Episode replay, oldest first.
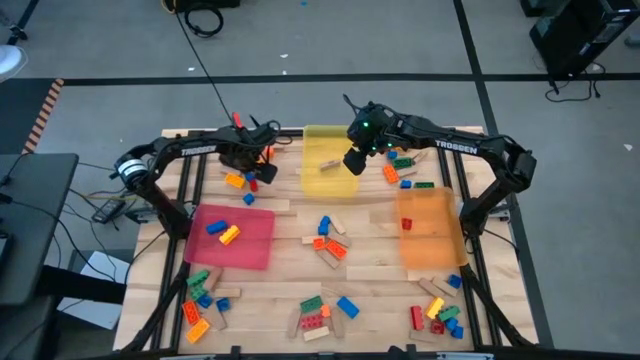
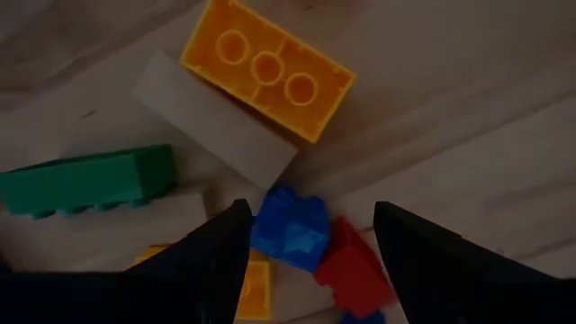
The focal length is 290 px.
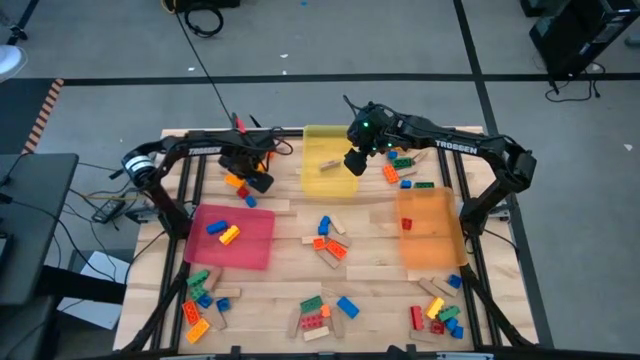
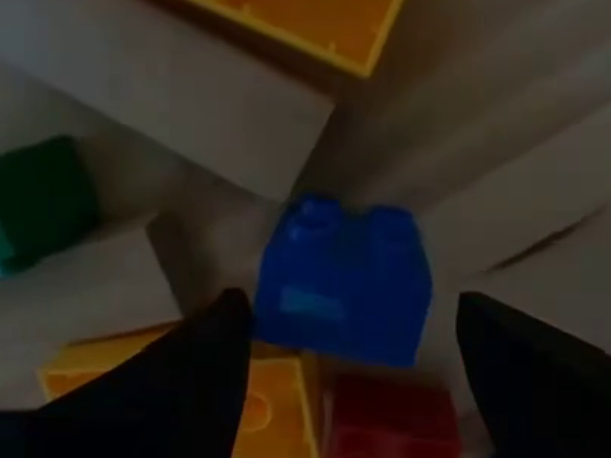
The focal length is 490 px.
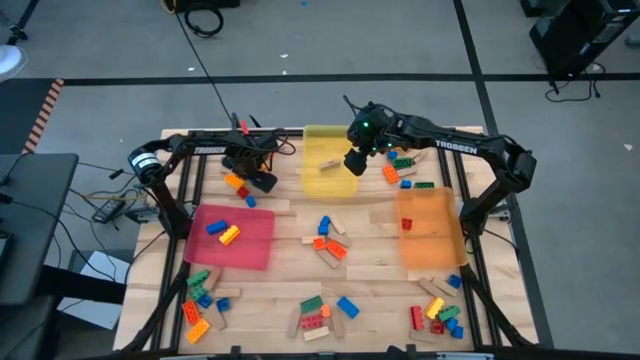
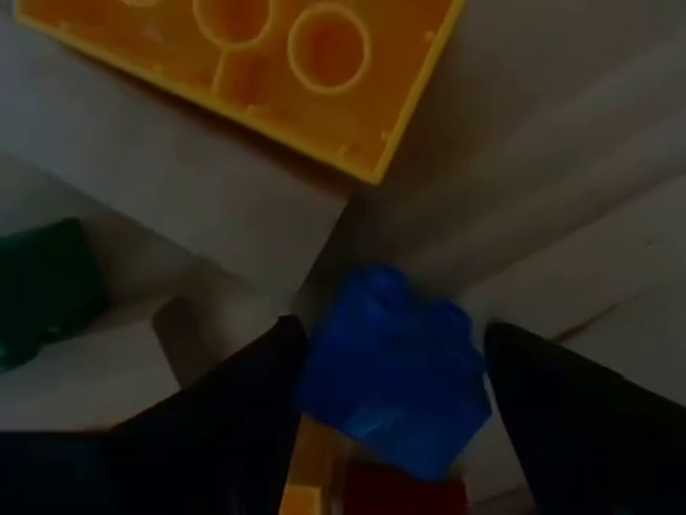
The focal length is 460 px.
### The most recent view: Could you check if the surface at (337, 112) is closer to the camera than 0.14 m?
Yes.

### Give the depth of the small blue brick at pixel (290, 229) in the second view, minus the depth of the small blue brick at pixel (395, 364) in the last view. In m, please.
0.034 m.

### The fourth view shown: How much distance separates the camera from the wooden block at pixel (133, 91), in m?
0.099 m.

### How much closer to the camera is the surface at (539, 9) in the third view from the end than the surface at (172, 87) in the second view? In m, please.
0.028 m.

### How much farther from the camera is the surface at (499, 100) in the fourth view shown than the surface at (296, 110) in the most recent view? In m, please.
0.028 m.

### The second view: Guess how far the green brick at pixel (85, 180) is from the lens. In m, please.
0.122 m.

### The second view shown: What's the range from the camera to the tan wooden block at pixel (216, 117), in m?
0.128 m.

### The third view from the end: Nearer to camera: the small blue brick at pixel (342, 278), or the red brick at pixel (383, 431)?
The small blue brick.

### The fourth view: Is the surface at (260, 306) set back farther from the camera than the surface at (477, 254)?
No.

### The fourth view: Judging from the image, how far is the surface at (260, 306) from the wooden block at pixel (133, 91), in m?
0.050 m.

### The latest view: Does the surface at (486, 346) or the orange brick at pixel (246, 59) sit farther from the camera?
The surface at (486, 346).

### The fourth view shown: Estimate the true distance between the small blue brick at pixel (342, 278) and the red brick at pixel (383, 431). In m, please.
0.051 m.

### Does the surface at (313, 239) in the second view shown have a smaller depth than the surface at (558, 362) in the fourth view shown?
No.

